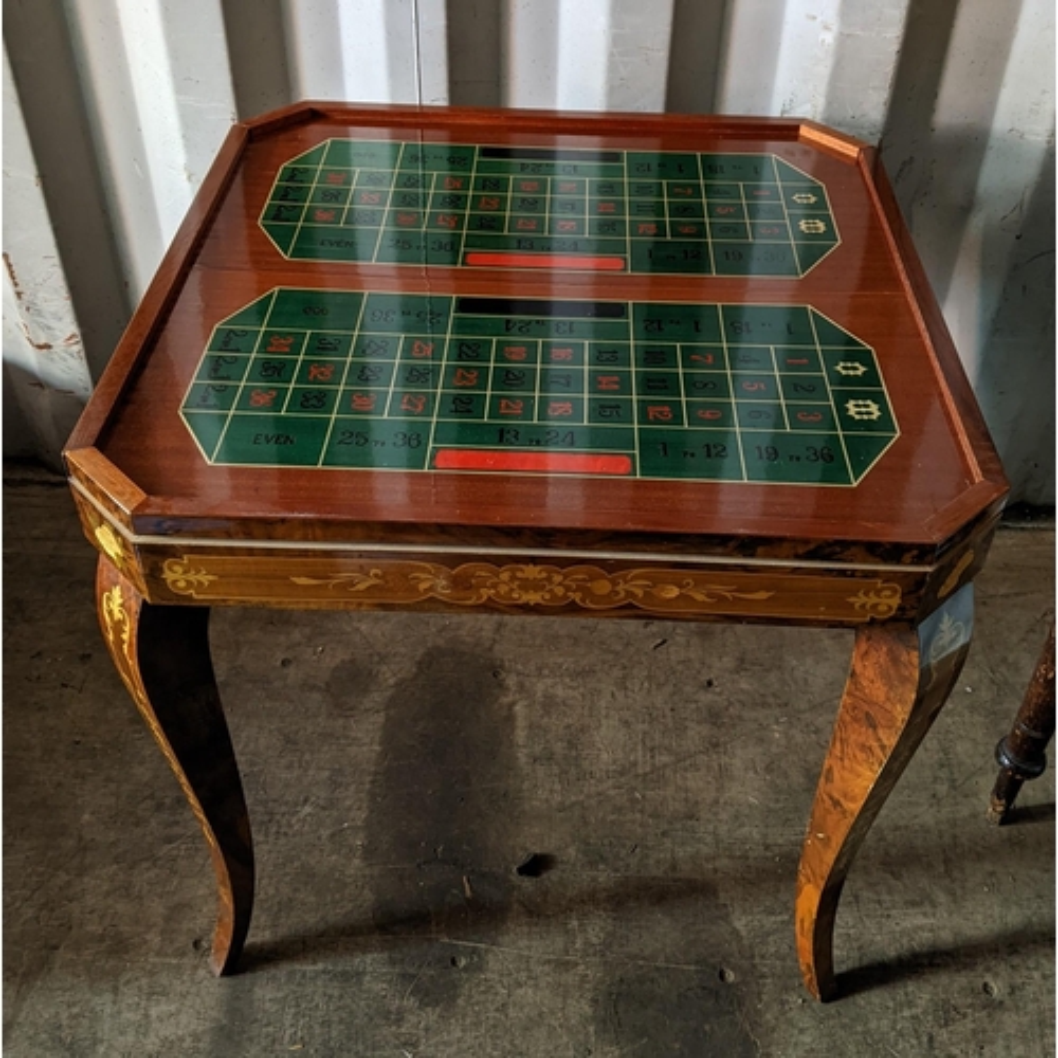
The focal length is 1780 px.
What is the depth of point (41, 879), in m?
2.113
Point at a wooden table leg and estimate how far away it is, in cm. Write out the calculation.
Pixel: (185, 737)
Edges: (104, 559), (231, 970)
Apparent size = sqrt((231 - 104)^2 + (970 - 559)^2) = 430 px
Real size ≈ 42.0 cm
Distance from the camera = focal length * real size / apparent size = 1780 * 42.0 / 430 = 173.9 cm
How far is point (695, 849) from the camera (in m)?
2.160
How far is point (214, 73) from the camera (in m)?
2.191
